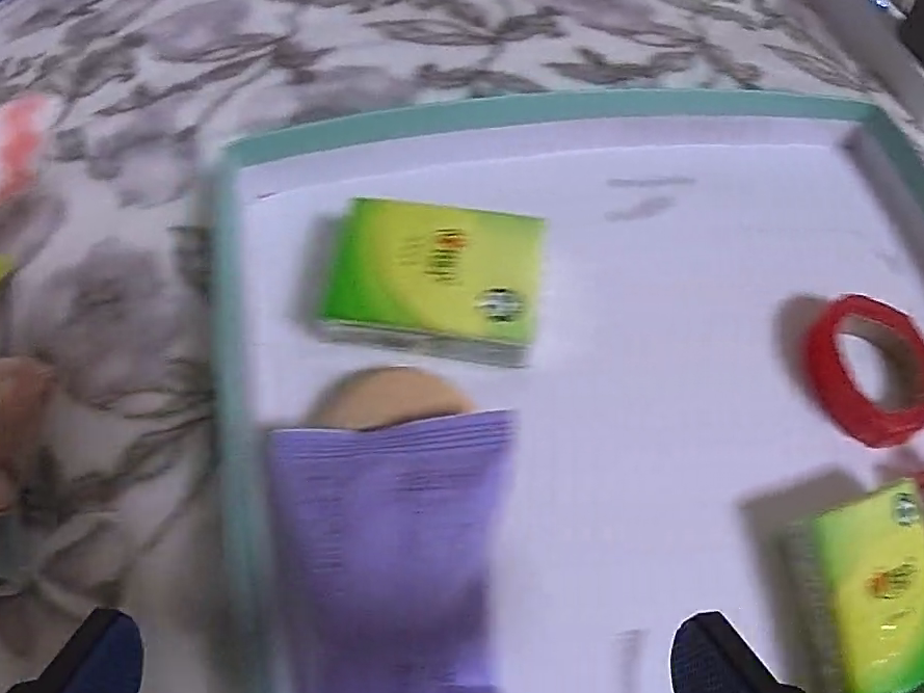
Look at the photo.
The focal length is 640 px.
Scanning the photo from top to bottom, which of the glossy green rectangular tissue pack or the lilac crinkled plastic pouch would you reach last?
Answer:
the lilac crinkled plastic pouch
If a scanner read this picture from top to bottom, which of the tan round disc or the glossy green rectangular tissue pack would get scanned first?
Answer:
the glossy green rectangular tissue pack
